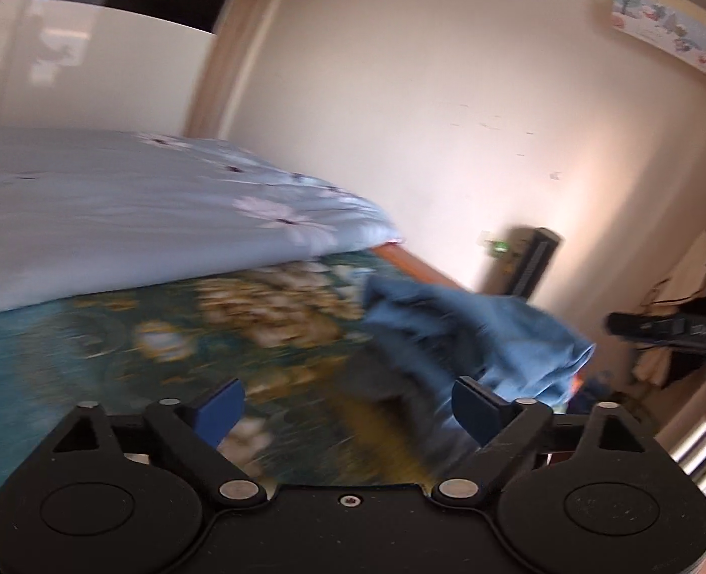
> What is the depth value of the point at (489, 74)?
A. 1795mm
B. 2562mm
A
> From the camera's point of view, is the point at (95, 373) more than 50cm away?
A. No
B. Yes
A
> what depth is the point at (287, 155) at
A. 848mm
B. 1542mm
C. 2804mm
C
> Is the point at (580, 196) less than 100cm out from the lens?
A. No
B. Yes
A
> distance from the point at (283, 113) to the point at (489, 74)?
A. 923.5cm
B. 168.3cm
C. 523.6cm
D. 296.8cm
B
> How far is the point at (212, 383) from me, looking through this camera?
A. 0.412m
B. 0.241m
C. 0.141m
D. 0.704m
A
